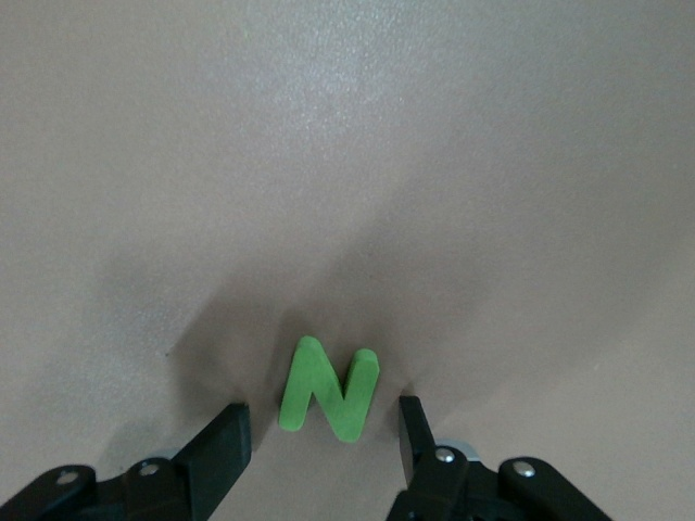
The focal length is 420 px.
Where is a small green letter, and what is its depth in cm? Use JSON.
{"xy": [312, 375], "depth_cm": 14.2}
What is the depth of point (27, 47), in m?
0.125
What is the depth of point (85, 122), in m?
0.129
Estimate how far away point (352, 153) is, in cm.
13.7
